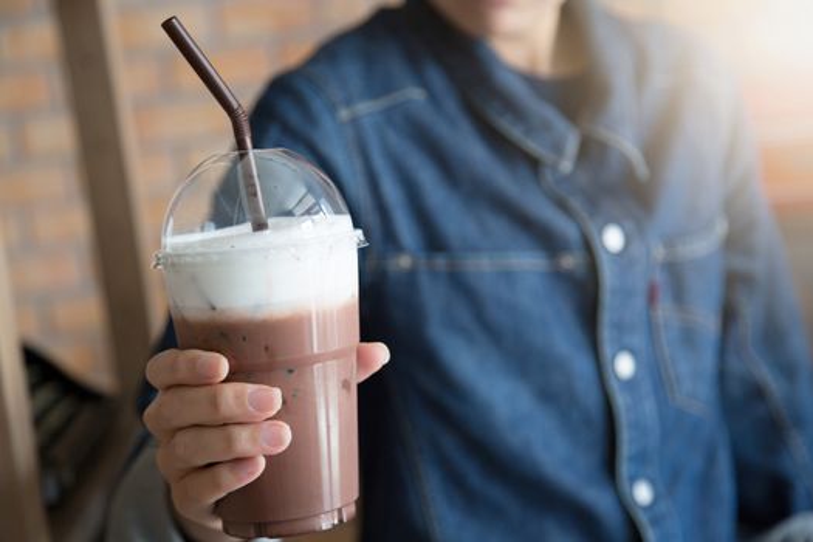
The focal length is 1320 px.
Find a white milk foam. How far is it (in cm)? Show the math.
Pixel: (262, 268)
Edge pixels: (164, 277), (356, 257)
Size in pixels = sqrt((356 - 164)**2 + (277 - 257)**2) = 193 px
Actual size ~ 9.0 cm
Distance = focal length * actual size / size in pixels = 1320 * 9.0 / 193 = 61.6 cm
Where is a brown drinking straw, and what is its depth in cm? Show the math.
Pixel: (233, 115)
Edge pixels: (177, 17), (267, 228)
Size in pixels = sqrt((267 - 177)**2 + (228 - 17)**2) = 229 px
Actual size ~ 10.8 cm
Distance = focal length * actual size / size in pixels = 1320 * 10.8 / 229 = 62.3 cm
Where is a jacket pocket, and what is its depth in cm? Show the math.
Pixel: (689, 315)
Edge pixels: (688, 411), (691, 233)
Size in pixels = sqrt((691 - 688)**2 + (411 - 233)**2) = 178 px
Actual size ~ 12.8 cm
Distance = focal length * actual size / size in pixels = 1320 * 12.8 / 178 = 94.9 cm
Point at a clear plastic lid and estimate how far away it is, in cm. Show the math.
Pixel: (226, 209)
Edge pixels: (166, 214), (341, 197)
Size in pixels = sqrt((341 - 166)**2 + (214 - 197)**2) = 176 px
Actual size ~ 8.7 cm
Distance = focal length * actual size / size in pixels = 1320 * 8.7 / 176 = 65.2 cm
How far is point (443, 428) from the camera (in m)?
0.863
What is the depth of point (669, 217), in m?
0.939
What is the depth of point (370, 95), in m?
0.872
